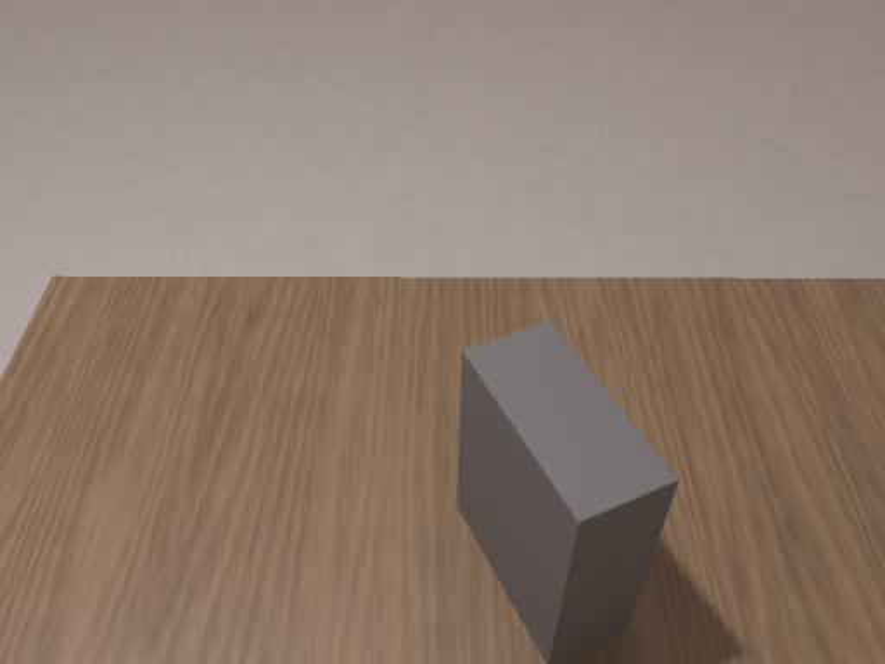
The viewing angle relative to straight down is 45°.
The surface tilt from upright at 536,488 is 0°.
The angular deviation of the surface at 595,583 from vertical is 0°.
